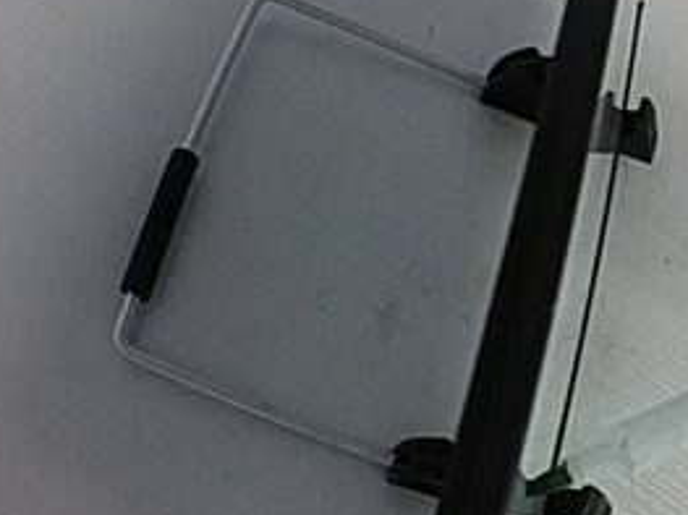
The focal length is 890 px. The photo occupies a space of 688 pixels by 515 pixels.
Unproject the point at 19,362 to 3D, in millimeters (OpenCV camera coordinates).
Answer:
(-105, 34, 274)

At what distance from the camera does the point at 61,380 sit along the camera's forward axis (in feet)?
0.90

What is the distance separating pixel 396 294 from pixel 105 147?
115 mm

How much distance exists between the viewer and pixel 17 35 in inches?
12.49

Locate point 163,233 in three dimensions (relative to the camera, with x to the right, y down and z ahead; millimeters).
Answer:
(-61, -8, 296)

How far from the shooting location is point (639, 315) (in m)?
0.33

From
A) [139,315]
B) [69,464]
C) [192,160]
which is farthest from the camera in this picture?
[192,160]

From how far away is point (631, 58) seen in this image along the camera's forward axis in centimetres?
38.0

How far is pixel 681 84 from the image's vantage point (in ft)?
1.25

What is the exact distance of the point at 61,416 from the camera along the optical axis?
0.27m

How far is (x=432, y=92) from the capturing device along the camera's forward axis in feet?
1.14

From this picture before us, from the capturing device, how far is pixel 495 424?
0.07 meters

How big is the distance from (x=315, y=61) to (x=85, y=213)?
0.11 m

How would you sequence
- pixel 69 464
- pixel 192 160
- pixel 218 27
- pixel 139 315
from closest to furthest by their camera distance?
pixel 69 464, pixel 139 315, pixel 192 160, pixel 218 27

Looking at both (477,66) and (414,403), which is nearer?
(414,403)

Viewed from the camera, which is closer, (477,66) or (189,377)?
(189,377)

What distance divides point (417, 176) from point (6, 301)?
15.4 cm

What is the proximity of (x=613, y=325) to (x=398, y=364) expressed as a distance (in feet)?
0.28

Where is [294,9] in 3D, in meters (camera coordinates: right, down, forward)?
(-0.021, -0.099, 0.348)

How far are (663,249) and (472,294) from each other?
88mm

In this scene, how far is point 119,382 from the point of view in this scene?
27.8cm

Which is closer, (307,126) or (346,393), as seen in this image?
(346,393)

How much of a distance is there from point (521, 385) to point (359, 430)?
219 millimetres
